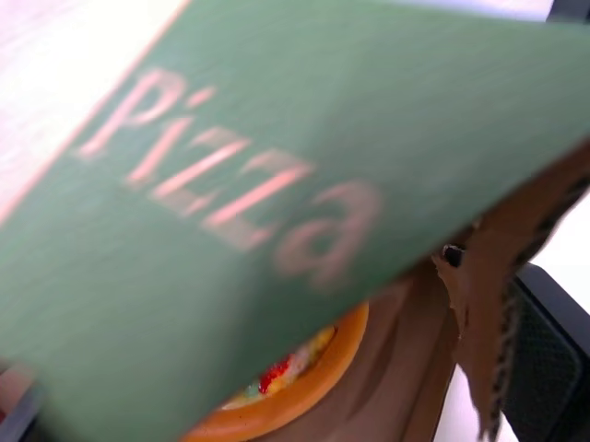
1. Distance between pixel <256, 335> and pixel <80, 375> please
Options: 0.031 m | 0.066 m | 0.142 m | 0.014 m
0.031 m
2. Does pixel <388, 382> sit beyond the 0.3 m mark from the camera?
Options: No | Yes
No
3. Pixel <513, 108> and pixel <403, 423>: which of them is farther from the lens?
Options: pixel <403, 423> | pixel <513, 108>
pixel <403, 423>
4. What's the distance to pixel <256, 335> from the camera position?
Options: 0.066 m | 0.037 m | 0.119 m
0.066 m
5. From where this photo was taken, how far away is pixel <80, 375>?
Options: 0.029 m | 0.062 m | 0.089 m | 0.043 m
0.062 m
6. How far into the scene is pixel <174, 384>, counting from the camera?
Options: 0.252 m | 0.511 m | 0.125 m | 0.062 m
0.062 m
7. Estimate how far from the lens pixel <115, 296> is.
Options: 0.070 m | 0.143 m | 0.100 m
0.070 m
